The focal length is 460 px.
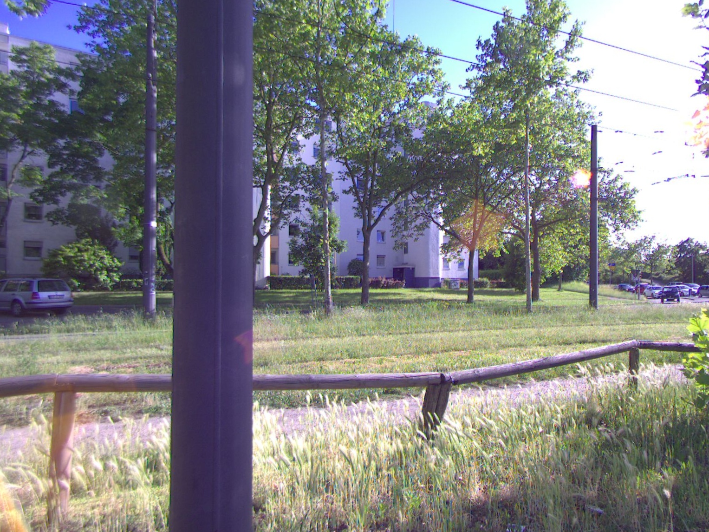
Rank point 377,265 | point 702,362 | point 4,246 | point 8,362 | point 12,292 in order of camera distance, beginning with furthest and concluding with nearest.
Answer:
point 377,265
point 4,246
point 12,292
point 8,362
point 702,362

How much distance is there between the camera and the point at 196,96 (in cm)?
187

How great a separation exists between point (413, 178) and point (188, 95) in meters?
29.3

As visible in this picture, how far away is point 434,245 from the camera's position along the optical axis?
51.8 metres

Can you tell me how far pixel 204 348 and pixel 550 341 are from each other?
6.87m

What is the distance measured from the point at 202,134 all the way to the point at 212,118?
0.08 metres

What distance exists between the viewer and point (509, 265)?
47.3 metres

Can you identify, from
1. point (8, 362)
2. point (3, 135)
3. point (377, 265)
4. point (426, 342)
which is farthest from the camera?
point (377, 265)

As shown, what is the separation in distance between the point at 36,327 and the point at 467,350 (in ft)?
34.1

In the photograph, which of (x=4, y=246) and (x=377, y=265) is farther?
(x=377, y=265)

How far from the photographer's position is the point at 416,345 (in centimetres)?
897

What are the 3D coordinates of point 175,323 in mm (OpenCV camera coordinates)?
(-4869, 1526, 12998)

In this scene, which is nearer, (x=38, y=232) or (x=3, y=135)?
(x=3, y=135)

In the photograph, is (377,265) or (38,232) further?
(377,265)

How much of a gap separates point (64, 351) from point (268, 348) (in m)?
3.66

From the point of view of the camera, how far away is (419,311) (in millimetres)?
16460

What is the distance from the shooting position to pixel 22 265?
36.8m

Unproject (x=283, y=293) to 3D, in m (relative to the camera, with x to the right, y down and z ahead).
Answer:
(-4.78, 1.83, 31.94)

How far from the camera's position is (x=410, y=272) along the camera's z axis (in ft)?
171

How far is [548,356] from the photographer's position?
303 inches

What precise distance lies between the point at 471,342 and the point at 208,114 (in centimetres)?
868

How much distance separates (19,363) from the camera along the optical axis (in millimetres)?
6916

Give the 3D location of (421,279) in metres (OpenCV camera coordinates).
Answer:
(7.67, 1.56, 51.12)
